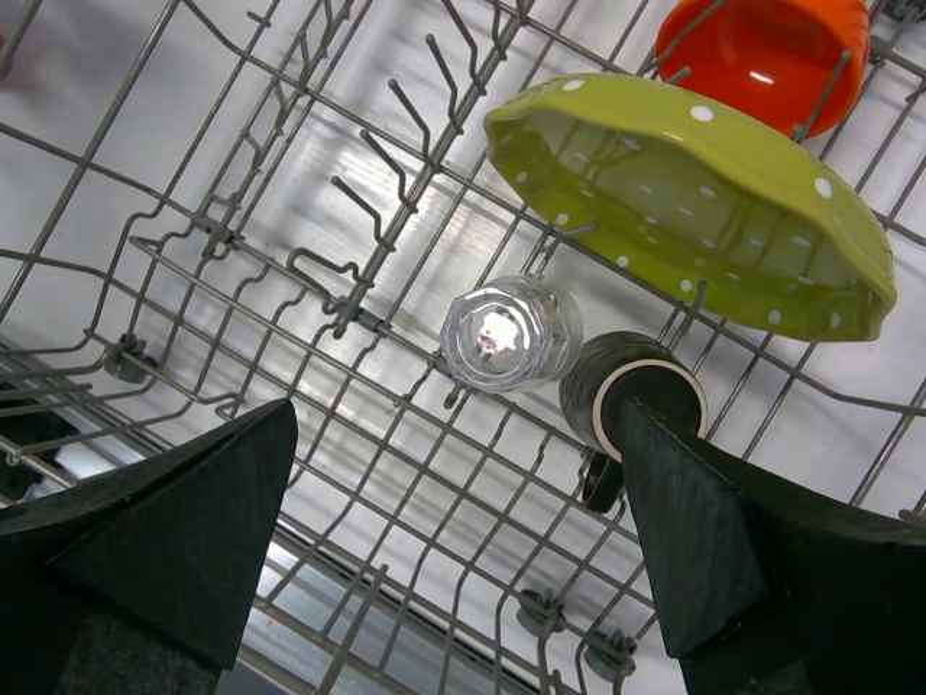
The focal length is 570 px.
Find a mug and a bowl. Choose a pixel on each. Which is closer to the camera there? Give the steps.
Mug: at (591, 380), depth ≈ 26.5 cm
Bowl: at (760, 51), depth ≈ 33.0 cm
Comparison: 26.5 < 33.0
Closer: mug
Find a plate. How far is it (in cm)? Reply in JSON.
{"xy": [695, 203], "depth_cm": 24.8}
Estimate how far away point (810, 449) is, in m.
0.36
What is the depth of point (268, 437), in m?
0.13
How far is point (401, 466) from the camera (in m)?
0.38
